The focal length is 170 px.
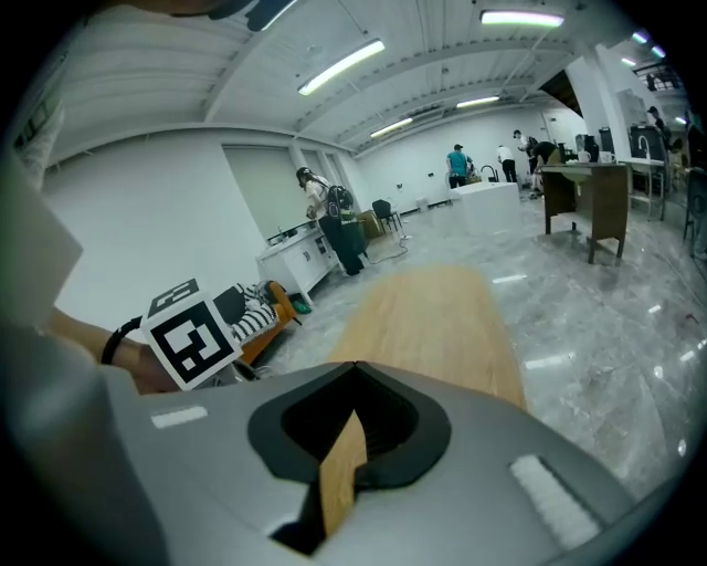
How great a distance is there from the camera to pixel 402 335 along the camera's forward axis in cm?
45.9

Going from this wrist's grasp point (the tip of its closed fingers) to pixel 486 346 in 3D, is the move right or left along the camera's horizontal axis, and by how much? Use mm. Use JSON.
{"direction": "right", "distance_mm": 308}

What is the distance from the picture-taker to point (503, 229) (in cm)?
167.2

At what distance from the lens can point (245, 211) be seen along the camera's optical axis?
6.033 ft

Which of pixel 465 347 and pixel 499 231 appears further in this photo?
pixel 499 231

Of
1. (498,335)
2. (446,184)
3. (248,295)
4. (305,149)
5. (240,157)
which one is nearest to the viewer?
(498,335)

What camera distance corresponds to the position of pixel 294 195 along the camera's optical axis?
9.256 ft

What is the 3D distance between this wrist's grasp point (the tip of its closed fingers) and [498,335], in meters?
0.416

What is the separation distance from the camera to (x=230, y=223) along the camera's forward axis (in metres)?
1.656

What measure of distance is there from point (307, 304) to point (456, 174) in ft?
15.021

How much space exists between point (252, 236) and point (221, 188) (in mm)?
728

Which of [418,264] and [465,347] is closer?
[465,347]

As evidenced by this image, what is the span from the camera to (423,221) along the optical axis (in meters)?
3.590

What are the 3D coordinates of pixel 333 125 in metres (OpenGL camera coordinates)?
(-0.527, 3.489, -2.935)

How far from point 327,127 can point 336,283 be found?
11.708ft

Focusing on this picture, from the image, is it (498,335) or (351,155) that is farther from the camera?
(351,155)

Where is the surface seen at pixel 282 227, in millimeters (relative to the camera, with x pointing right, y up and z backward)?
(-1207, 860, -2509)

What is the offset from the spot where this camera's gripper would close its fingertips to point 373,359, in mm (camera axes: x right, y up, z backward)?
(54, -161, -313)

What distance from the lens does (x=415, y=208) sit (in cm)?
491.6

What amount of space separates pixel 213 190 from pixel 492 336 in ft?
8.576

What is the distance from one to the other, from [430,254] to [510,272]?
3.193 feet

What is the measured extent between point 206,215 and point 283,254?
1028 millimetres

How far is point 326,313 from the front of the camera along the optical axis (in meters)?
1.671

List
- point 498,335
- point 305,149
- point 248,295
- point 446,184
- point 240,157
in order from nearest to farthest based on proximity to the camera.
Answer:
point 498,335, point 248,295, point 240,157, point 305,149, point 446,184

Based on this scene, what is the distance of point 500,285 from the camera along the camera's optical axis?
1.005 metres

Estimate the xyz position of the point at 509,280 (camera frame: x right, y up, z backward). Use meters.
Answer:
(1.167, -0.002, -1.000)

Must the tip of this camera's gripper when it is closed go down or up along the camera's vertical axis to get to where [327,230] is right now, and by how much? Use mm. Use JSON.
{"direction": "up", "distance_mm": 662}
